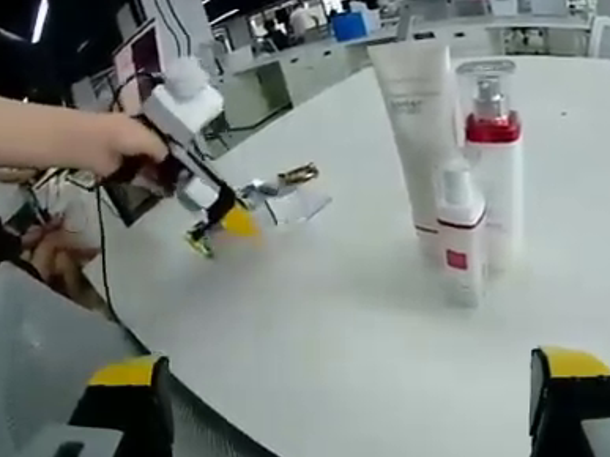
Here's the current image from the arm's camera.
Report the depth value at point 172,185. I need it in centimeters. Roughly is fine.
32 centimeters
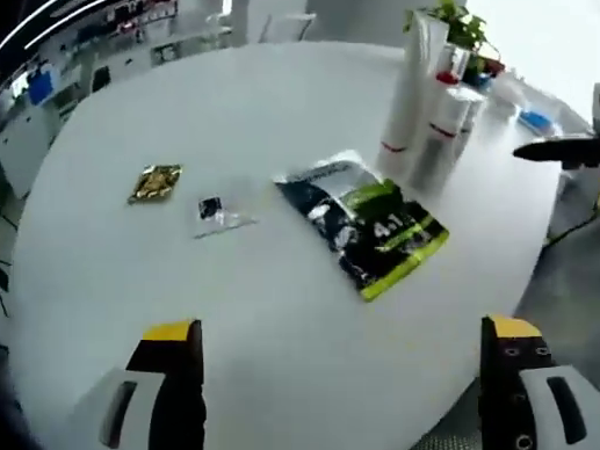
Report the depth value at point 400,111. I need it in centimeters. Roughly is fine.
22 centimeters
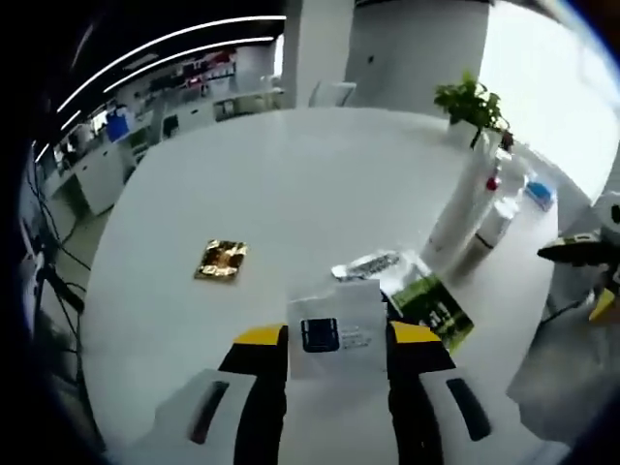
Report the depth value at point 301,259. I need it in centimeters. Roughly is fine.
26 centimeters
